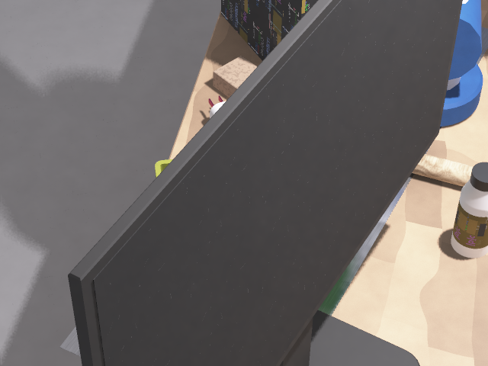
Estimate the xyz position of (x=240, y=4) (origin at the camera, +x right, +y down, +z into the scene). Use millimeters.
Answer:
(-4, -226, 1430)

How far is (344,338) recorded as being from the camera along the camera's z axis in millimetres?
1113

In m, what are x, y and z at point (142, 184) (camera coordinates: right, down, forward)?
(-0.192, 0.004, 2.145)

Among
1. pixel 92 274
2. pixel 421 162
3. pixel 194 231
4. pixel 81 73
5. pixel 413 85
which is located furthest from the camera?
pixel 81 73

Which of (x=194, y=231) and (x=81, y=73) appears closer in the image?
(x=194, y=231)

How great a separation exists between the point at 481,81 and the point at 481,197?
0.255 meters

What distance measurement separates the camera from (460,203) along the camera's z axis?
1.169 m

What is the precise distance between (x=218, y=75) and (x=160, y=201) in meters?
0.782

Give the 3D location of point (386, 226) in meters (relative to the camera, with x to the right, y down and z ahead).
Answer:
(0.156, 0.048, 1.233)

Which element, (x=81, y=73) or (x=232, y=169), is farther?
(x=81, y=73)

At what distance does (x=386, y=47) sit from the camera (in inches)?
33.89

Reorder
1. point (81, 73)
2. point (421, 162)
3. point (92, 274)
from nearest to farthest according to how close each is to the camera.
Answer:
point (92, 274)
point (421, 162)
point (81, 73)

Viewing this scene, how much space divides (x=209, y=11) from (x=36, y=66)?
1.350 ft

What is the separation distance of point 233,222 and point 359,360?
42.8cm

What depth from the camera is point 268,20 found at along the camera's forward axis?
1370 mm

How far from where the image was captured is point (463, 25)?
4.080ft

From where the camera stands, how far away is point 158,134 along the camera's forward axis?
2245mm

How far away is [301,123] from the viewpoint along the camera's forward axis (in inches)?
29.72

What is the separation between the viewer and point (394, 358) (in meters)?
1.096

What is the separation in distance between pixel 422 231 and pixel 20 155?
1.163m

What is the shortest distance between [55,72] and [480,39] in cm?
130.1

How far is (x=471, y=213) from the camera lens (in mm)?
1157
